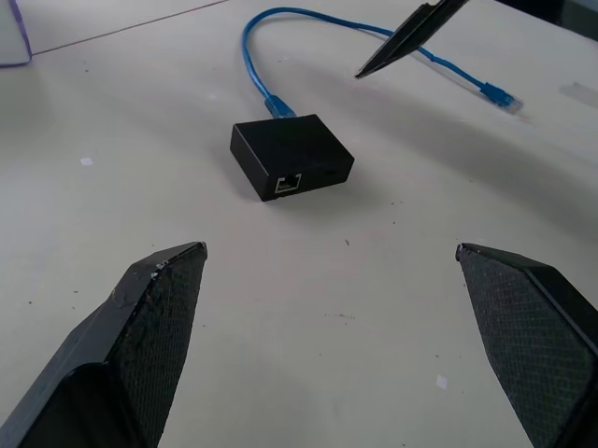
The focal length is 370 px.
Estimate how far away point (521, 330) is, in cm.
7.3
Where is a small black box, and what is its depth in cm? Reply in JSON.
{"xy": [287, 156], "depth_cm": 20.0}
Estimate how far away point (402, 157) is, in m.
0.254
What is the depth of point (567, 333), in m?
0.062
